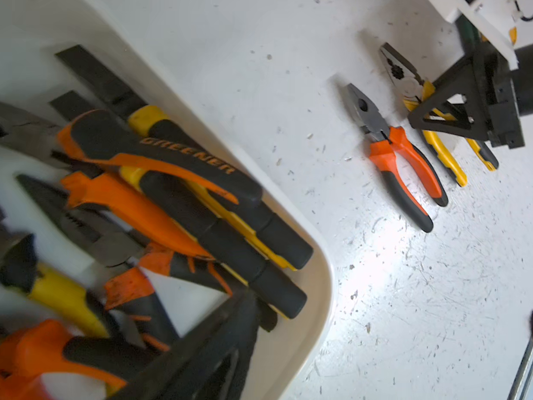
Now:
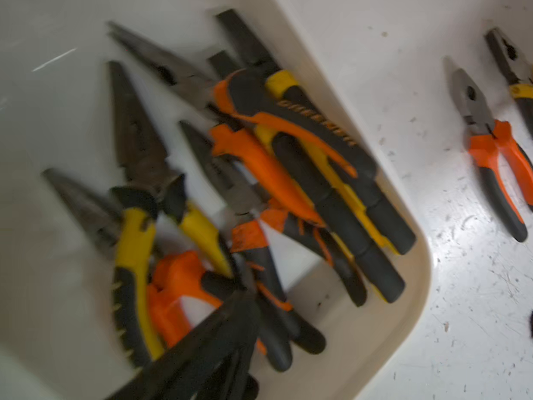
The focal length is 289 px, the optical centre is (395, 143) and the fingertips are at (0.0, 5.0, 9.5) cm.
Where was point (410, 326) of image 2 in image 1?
[315, 337]
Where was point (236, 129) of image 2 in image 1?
[95, 174]
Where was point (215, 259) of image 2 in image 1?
[85, 322]
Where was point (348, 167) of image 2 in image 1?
[228, 194]
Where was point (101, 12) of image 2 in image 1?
out of view
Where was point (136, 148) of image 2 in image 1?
out of view
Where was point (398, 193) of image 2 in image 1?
[287, 210]
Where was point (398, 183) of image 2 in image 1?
[285, 201]
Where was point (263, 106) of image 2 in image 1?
[121, 147]
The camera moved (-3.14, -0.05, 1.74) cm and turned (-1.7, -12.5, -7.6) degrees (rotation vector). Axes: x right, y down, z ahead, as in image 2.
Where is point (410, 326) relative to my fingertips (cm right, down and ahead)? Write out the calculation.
Match in image 1: (315, 337)
Lens distortion: small
Corrected for the turn = (315, 337) rotated by (1.7, 12.5, 7.6) degrees = (358, 309)
Shift in x = 358 - 410 = -52 px
Pixels from centre = 358 - 395 = -37 px
Depth = (focal length * move right - pixels from centre * move ahead) / shift = (289 * (-3.14) - (-37) * 1.74) / (-52) = (-907.46 - (-64.38)) / (-52) = -843.08 / (-52) = 16.2 cm
Right of the camera: about 0.9 cm
Down from the camera: about 9.6 cm
From the fingertips = (right, down, depth) - fingertips = (0.9, 9.6, 16.2) - (0.0, 5.0, 9.5) = (0.9, 4.6, 6.7) cm
Between the fingers? no
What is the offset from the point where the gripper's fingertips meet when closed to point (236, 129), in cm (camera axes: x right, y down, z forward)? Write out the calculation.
Match in image 1: (95, 174)
Lens distortion: small
Corrected for the turn = (95, 174) rotated by (1.7, 12.5, 7.6) degrees = (203, 131)
Shift in x = 203 - 236 = -33 px
Pixels from centre = 203 - 395 = -192 px
Depth = (focal length * move right - pixels from centre * move ahead) / shift = (289 * (-3.14) - (-192) * 1.74) / (-33) = (-907.46 - (-334.08)) / (-33) = -573.38 / (-33) = 17.4 cm
Right of the camera = (x - centre x) * depth / focal length = (236 - 395) * 17.4 / 289 = -9.6 cm
Down from the camera = (y - centre y) * depth / focal length = (129 - 143) * 17.4 / 289 = -0.8 cm
From the fingertips = (right, down, depth) - fingertips = (-9.6, -0.8, 17.4) - (0.0, 5.0, 9.5) = (-9.6, -5.8, 7.9) cm
Between the fingers? no
